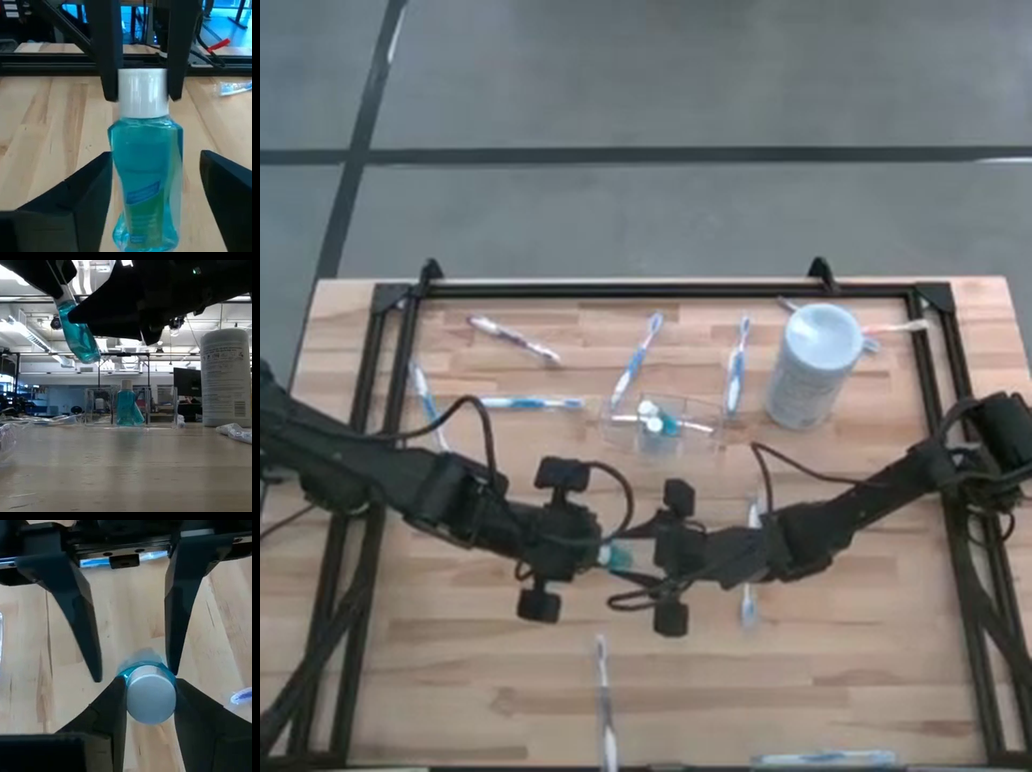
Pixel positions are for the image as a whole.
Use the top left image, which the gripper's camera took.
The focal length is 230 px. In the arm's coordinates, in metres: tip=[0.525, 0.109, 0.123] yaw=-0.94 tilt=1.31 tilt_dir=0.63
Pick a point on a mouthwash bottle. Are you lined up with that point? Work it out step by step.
Mouthwash bottle: at (145, 174)
Spot straight below the gripper: (161, 162)
Offset right in the picture ≈ -0.007 m
Offset up in the picture ≈ -0.008 m
Picture right, in the arm's axes = (cos(yaw), sin(yaw)) = (cos(-0.94), sin(-0.94)) = (0.590, -0.808)
Picture up, in the arm's axes = (-sin(yaw), cos(yaw)) = (0.808, 0.590)
Move = offset right × picture right + offset up × picture up = -0.007 × (0.590, -0.808) + (-0.008) × (0.808, 0.590) = (-0.011, 0.001) m
New position = tip + move = (0.525, 0.109) + (-0.011, 0.001) = (0.514, 0.110) m
Length of the move = √((-0.011)² + 0.001²) = 0.011 m
Lined up (within 0.02 m)? 0.011 < 0.02, so yes
